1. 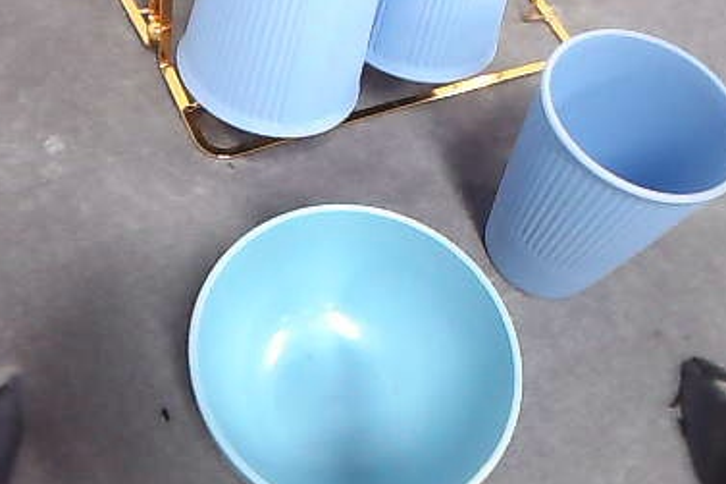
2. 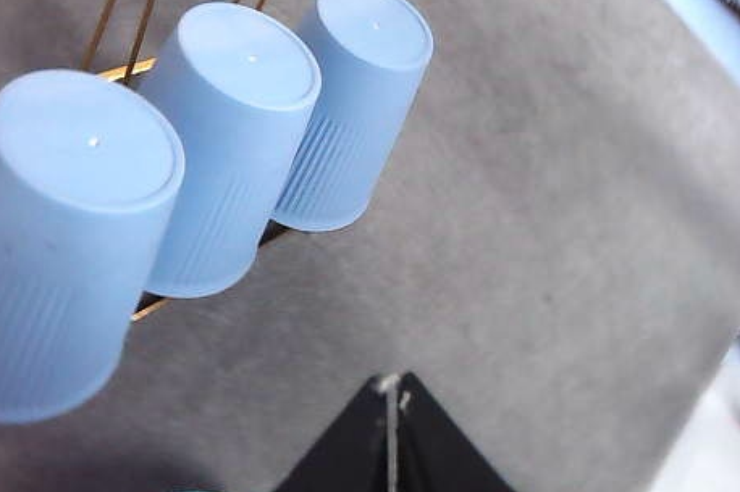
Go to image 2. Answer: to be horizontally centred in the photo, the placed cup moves right.
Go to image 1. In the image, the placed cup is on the right.
